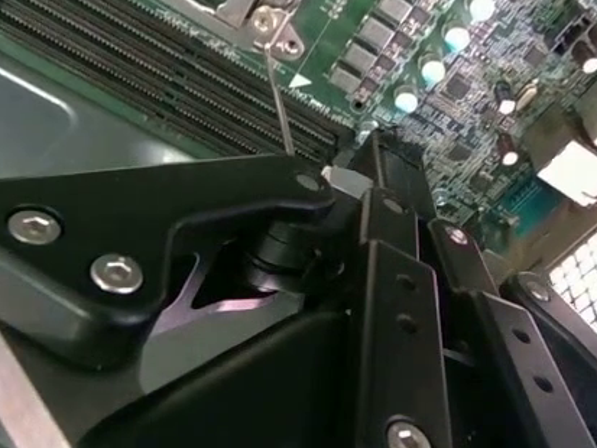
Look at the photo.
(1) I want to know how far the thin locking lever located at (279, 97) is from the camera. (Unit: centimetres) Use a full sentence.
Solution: The thin locking lever located at (279, 97) appears at a camera distance of 21 centimetres.
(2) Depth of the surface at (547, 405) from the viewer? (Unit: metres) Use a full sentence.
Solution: The surface at (547, 405) sits 0.08 metres from the camera.
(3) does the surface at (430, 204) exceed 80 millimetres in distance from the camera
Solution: Yep.
